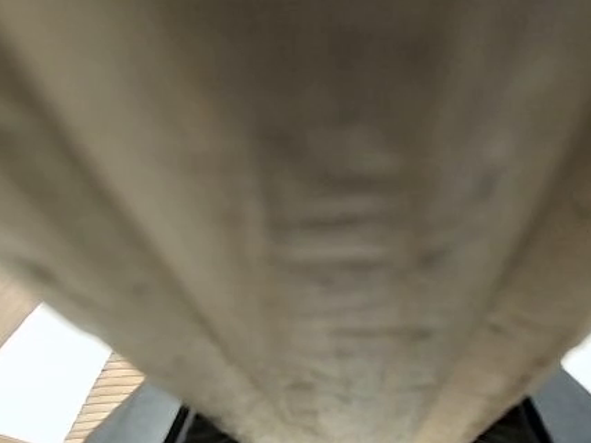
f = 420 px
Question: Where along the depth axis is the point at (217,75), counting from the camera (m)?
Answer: About 0.031 metres

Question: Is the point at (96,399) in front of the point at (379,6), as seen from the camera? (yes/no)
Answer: No

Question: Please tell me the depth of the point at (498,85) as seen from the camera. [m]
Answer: About 0.029 metres

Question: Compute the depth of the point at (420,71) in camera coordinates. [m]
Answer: About 0.029 metres

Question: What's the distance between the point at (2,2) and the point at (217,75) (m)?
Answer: About 0.014 metres

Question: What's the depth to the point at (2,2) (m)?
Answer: About 0.030 metres

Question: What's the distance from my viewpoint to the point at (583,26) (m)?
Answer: About 0.026 metres

